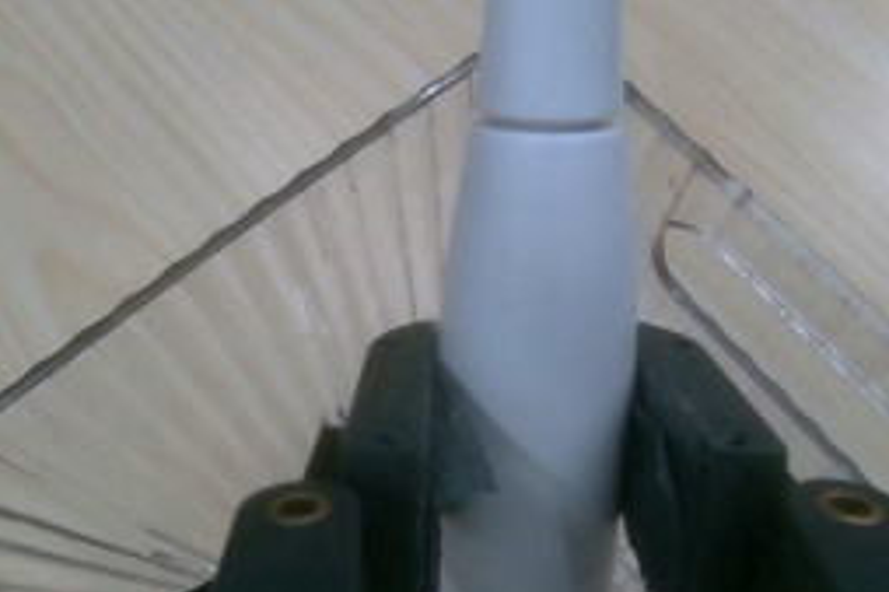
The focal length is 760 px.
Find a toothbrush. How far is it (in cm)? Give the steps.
Position in the image: (544, 267)
Endpoints: (442, 331), (635, 333)
Size in the image = sqrt((635 - 442)^2 + (333 - 331)^2) = 193 px
Physical size ≈ 2.2 cm
Distance = focal length * physical size / size in the image = 760 * 2.2 / 193 = 8.7 cm
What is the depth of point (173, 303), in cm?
20.7
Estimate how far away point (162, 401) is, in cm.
19.7
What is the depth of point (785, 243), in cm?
22.3
